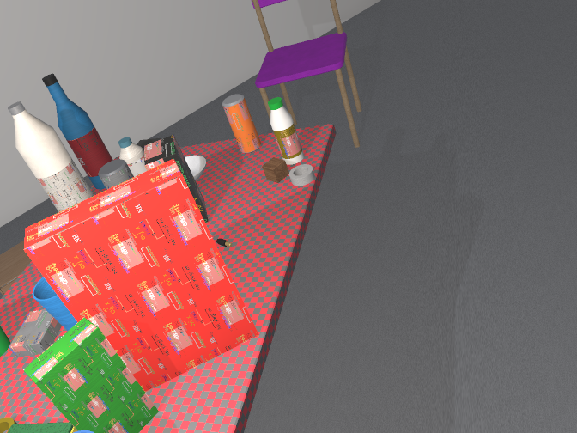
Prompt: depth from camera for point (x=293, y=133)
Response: 117.0 cm or so.

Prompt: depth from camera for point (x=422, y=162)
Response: 255.9 cm or so.

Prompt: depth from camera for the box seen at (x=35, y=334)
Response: 94.8 cm or so.

